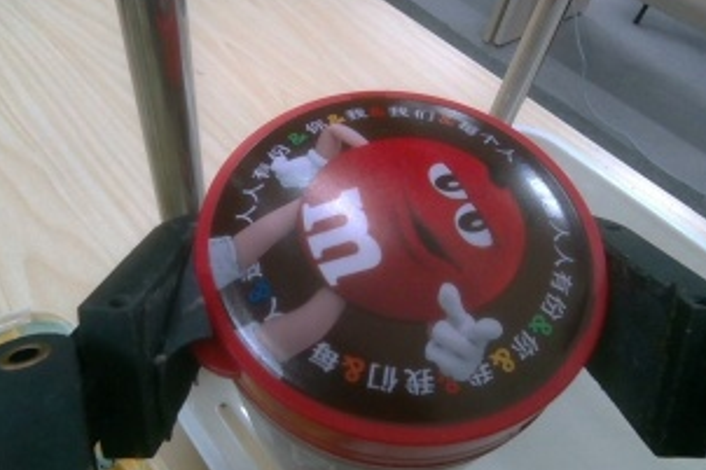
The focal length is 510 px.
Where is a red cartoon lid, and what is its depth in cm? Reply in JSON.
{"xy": [400, 263], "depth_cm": 7.6}
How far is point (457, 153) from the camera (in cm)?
8.8
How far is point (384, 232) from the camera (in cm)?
7.8
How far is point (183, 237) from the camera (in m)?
0.084
